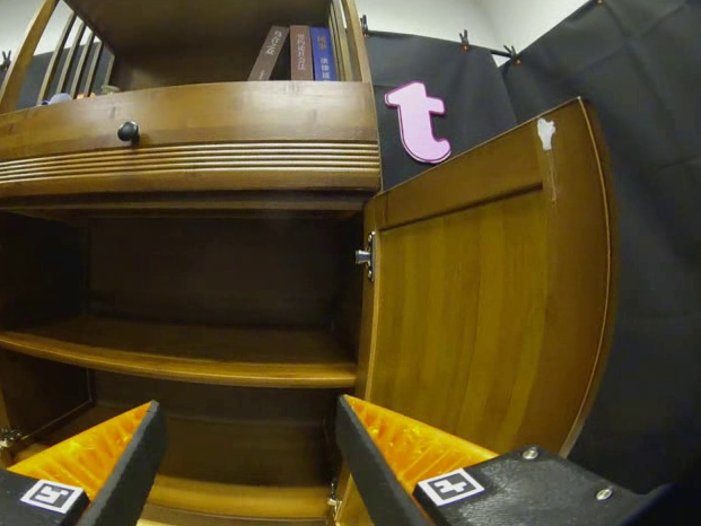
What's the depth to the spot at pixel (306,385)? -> ~42 cm
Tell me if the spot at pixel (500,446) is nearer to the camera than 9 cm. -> no
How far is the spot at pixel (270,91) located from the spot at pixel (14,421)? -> ~76 cm
